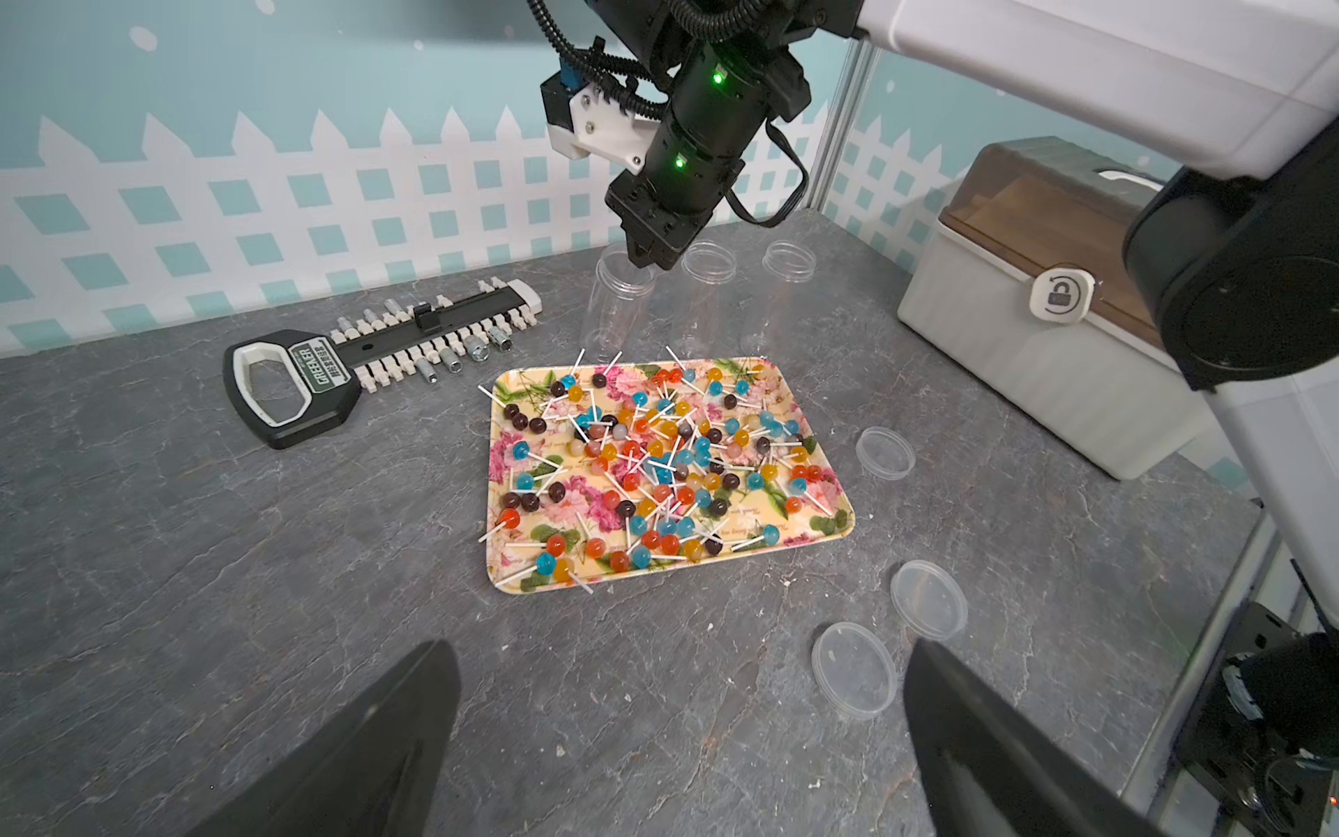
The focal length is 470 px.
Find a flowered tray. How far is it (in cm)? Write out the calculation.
Location: (811, 518)
Opposite edges: (488, 484), (821, 448)
Size in pixels = sqrt((821 - 488)**2 + (484 - 448)**2) = 335 px
Actual size ~ 29.9 cm
Distance from the camera = focal length * actual size / size in pixels = 470 * 29.9 / 335 = 41.9 cm
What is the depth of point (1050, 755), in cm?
6.3
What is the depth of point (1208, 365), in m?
0.246
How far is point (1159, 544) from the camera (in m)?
0.451
